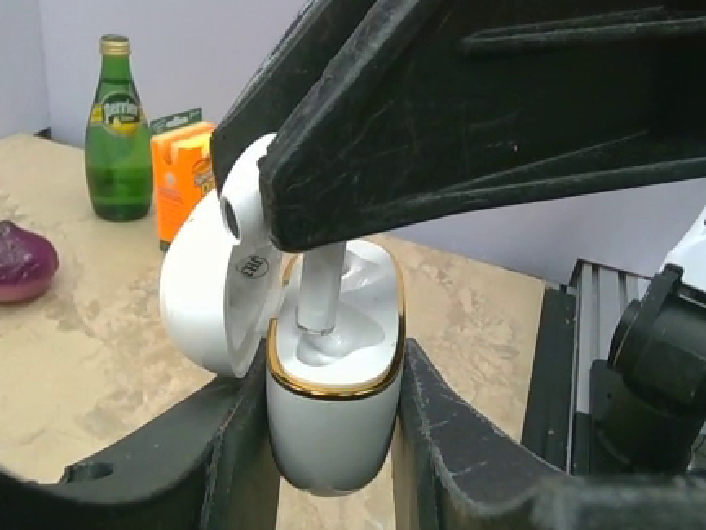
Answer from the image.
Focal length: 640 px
(1) Which has the larger depth value, the spot at pixel (57, 322) or the spot at pixel (367, 110)?
A. the spot at pixel (57, 322)
B. the spot at pixel (367, 110)
Solution: A.
(2) Which has the larger depth value, the spot at pixel (591, 124) or the spot at pixel (8, 315)?
A. the spot at pixel (591, 124)
B. the spot at pixel (8, 315)
Solution: B.
(3) Which has the larger depth value, the spot at pixel (237, 333) or the spot at pixel (111, 20)?
A. the spot at pixel (111, 20)
B. the spot at pixel (237, 333)
Solution: A.
(4) How far off is the spot at pixel (638, 235) from whoever took this picture?
A. 0.693m
B. 0.400m
Solution: A.
